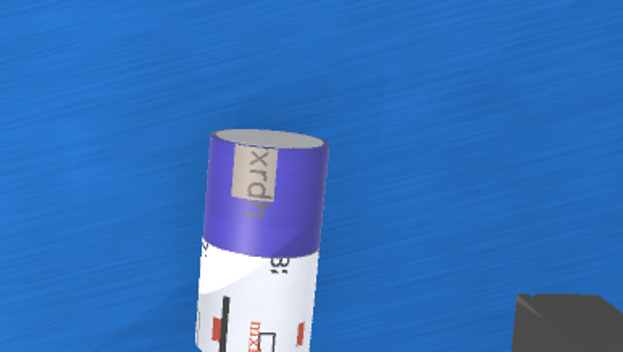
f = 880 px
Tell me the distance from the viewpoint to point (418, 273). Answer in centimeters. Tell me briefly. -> Roughly 27.9 centimeters.
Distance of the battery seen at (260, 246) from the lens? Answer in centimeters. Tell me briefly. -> It's roughly 23.5 centimeters from the lens.
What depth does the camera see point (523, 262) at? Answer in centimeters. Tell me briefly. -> 28.4 centimeters, roughly.
